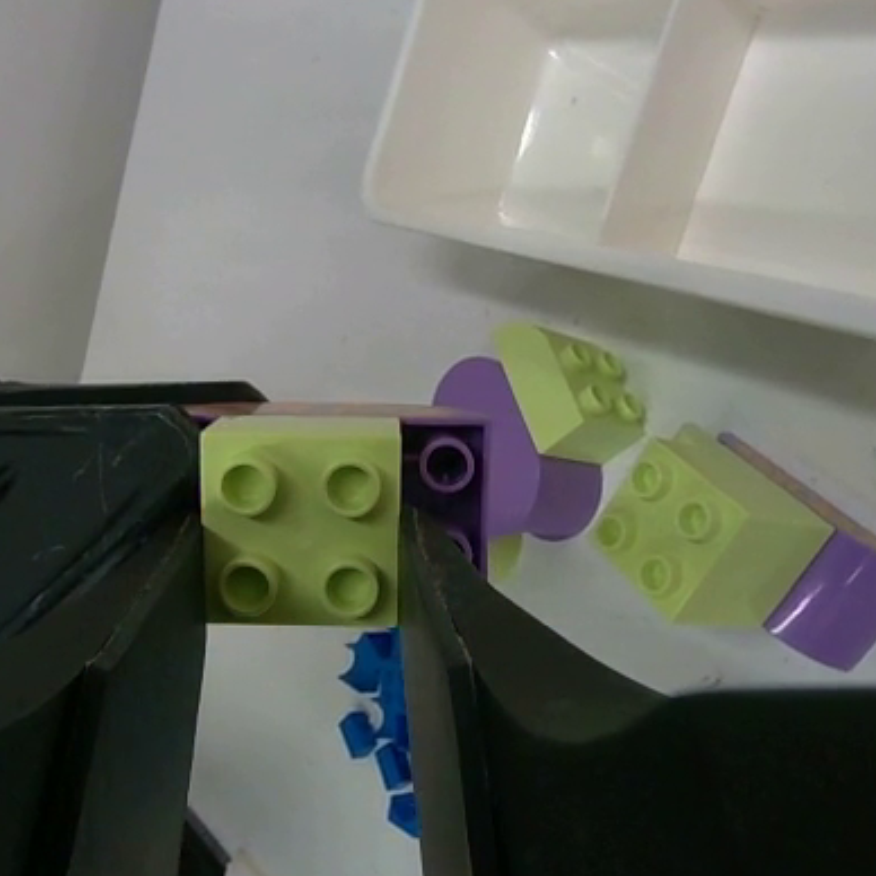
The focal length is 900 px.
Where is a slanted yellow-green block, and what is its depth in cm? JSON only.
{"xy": [701, 531], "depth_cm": 19.4}
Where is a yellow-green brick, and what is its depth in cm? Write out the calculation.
Position in the image: (581, 409)
Edge pixels: (543, 329), (606, 461)
Size in pixels = √((606 − 543)² + (461 − 329)²) = 146 px
Real size ≈ 4.7 cm
Distance from the camera = focal length × real size / size in pixels = 900 × 4.7 / 146 = 29.0 cm
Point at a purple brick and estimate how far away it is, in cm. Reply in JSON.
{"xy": [856, 588], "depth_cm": 21.2}
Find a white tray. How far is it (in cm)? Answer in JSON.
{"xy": [766, 102], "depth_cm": 25.5}
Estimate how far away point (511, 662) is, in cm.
8.4
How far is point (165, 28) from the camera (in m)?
0.643
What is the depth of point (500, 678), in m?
0.079
